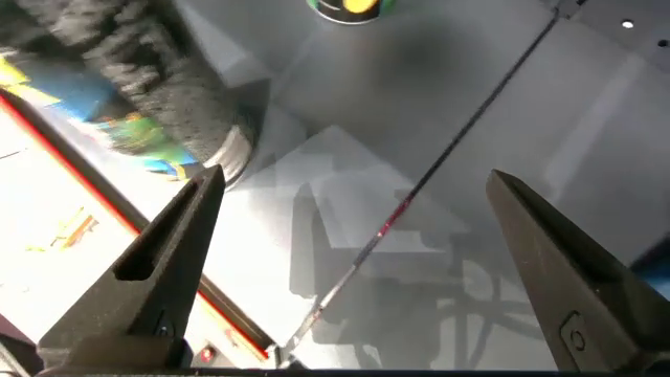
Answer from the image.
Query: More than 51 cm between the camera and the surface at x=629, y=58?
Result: No
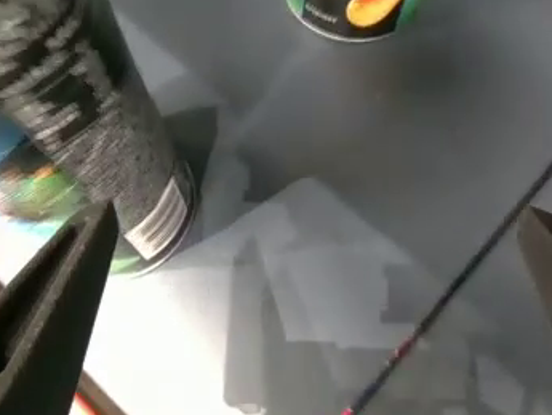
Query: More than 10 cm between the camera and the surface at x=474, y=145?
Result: Yes
